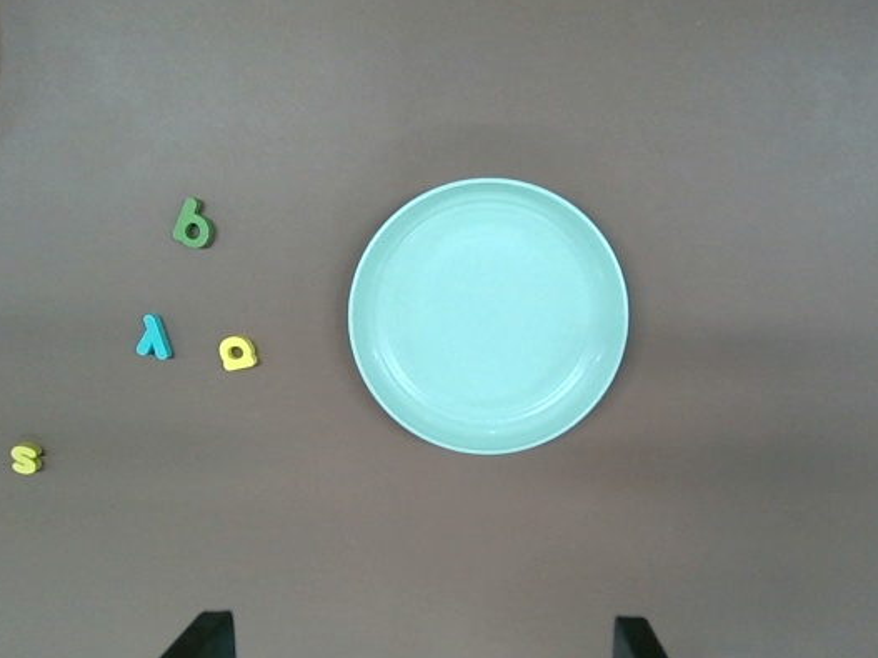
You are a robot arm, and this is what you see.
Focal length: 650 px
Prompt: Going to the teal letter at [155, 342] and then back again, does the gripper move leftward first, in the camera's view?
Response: yes

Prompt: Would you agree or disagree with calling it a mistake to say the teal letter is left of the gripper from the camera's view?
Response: disagree

